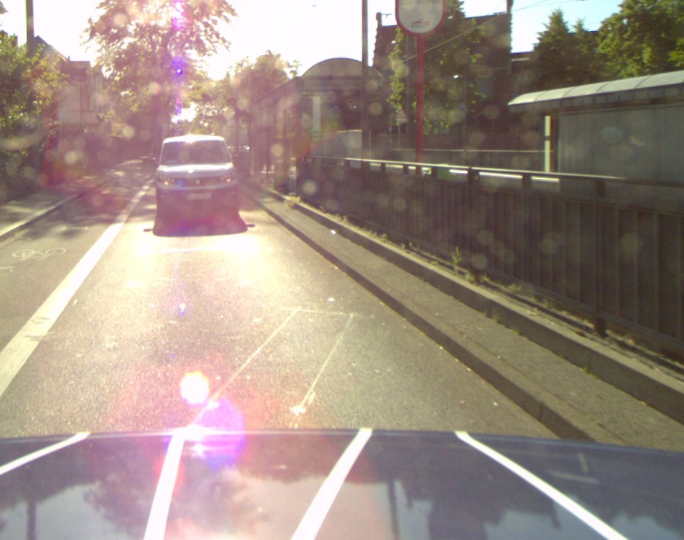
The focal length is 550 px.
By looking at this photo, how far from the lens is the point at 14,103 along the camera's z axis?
12842mm

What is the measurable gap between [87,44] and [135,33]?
4.60m

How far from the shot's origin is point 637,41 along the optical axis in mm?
46279

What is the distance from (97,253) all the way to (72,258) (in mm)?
479

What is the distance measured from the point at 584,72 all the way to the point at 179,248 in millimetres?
37347

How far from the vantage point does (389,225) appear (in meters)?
7.10

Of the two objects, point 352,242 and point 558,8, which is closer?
point 352,242

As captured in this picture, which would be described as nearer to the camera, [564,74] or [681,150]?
[681,150]

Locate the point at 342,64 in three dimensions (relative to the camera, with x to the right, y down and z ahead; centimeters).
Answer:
(-2, -432, 1162)

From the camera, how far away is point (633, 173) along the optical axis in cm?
370

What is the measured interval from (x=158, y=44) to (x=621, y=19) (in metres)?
34.3

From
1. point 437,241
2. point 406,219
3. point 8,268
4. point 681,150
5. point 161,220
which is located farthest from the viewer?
point 161,220

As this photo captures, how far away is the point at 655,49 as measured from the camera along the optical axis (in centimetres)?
4262

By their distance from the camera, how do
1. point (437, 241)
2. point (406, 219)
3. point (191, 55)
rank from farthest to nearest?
point (191, 55)
point (406, 219)
point (437, 241)

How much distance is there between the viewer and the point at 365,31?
7802mm

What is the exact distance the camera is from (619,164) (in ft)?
12.4

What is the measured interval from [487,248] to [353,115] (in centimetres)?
5961

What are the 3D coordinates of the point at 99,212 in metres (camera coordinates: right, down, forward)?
(-6.16, -1.30, 13.01)

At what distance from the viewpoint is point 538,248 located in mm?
4413

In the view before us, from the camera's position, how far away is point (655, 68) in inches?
1783

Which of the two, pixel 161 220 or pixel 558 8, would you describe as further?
pixel 558 8

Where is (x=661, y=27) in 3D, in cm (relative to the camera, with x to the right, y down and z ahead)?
(2076, -1677, 4262)

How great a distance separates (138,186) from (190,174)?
1041cm
